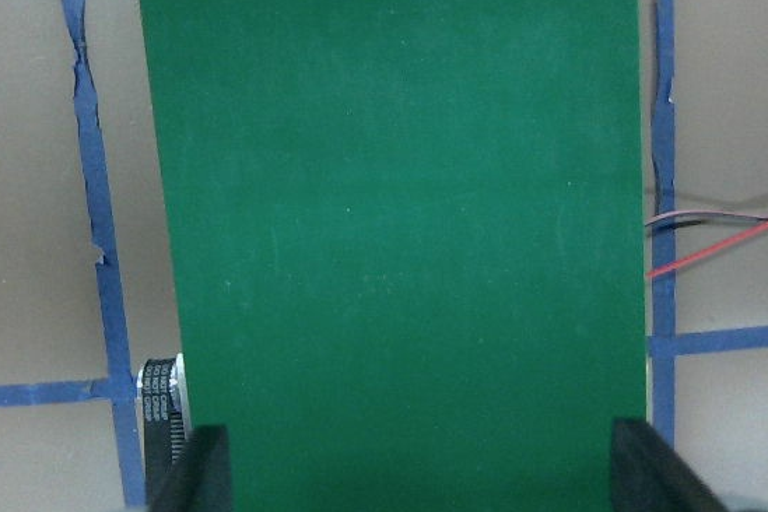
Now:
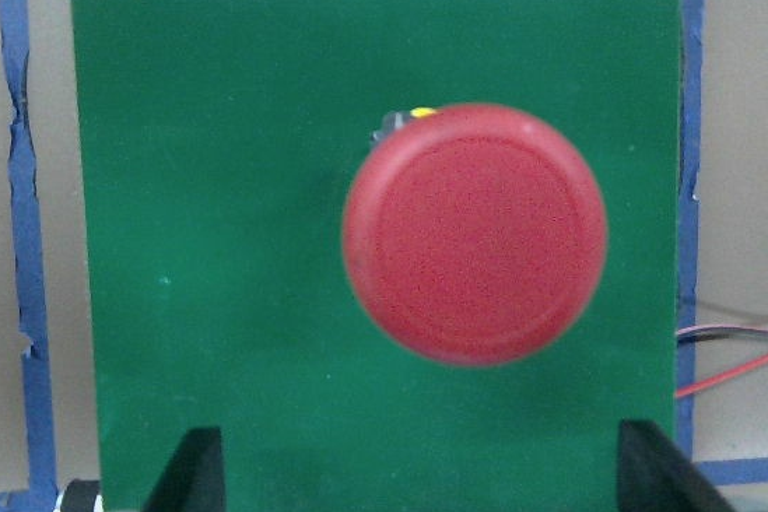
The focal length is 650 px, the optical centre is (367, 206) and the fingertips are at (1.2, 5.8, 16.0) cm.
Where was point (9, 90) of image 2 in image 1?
[70, 36]
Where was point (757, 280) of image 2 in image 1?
[729, 172]
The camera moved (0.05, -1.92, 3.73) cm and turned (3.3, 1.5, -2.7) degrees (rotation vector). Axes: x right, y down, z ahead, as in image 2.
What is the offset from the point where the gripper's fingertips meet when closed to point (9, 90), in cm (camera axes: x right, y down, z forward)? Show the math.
Match in image 1: (70, 36)
Lens distortion: small
With the camera's turn undone = (70, 36) rotated by (-3.3, -1.5, 2.7) degrees = (61, 60)
Parallax in x = 61 - 9 = 52 px
Pixels from centre = 61 - 367 = -306 px
Depth = (focal length × move right - pixels from centre × move ahead) / parallax = (650 × 0.05 - (-306) × 3.73) / 52 = (32.5 - (-1141.38)) / 52 = 1173.88 / 52 = 22.6 cm
Right of the camera = (x - centre x) × depth / focal length = (9 - 367) × 22.6 / 650 = -12.4 cm
Down from the camera = (y - centre y) × depth / focal length = (90 - 206) × 22.6 / 650 = -4.0 cm
From the fingertips = (right, down, depth) - fingertips = (-12.4, -4.0, 22.6) - (1.2, 5.8, 16.0) = (-13.6, -9.8, 6.6) cm
Is that point where the fingertips would close? no
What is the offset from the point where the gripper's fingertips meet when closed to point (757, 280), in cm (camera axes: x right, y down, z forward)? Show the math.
Match in image 1: (729, 172)
Lens distortion: small
With the camera's turn undone = (729, 172) rotated by (-3.3, -1.5, 2.7) degrees = (707, 226)
Parallax in y = 226 - 280 = -54 px
Pixels from centre = 226 - 206 = 20 px
Depth = (focal length × move down - pixels from centre × move ahead) / parallax = (650 × (-1.92) - 20 × 3.73) / (-54) = (-1248 - 74.6) / (-54) = -1322.6 / (-54) = 24.5 cm
Right of the camera = (x - centre x) × depth / focal length = (757 - 367) × 24.5 / 650 = 14.7 cm
Down from the camera = (y - centre y) × depth / focal length = (280 - 206) × 24.5 / 650 = 2.8 cm
From the fingertips = (right, down, depth) - fingertips = (14.7, 2.8, 24.5) - (1.2, 5.8, 16.0) = (13.5, -3.0, 8.5) cm
Is that point where the fingertips would close? no
